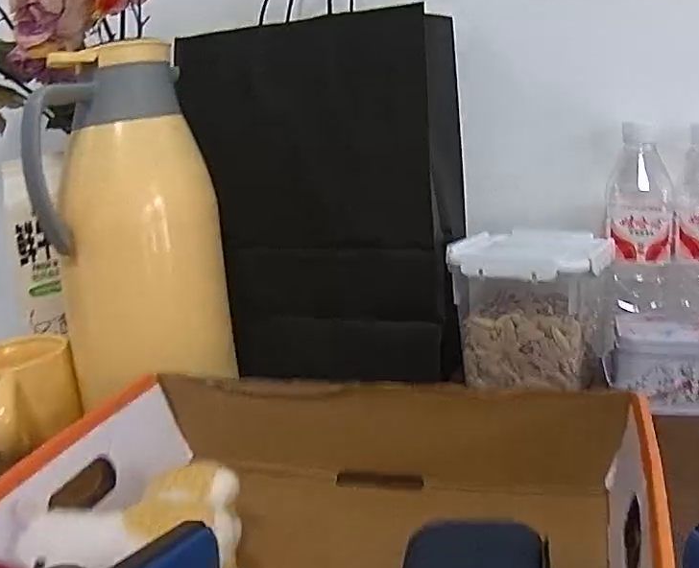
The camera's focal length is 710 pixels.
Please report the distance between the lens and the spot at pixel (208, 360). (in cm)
56.4

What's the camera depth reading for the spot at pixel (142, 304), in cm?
52.9

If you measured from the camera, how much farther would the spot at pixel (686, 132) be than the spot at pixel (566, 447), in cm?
17.6

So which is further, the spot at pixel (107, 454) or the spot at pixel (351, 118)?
spot at pixel (351, 118)

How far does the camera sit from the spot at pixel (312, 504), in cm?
43.6

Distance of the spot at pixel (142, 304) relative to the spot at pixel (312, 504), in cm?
20.4

